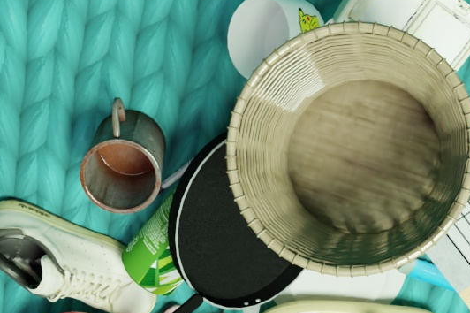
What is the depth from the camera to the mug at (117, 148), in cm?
93.3
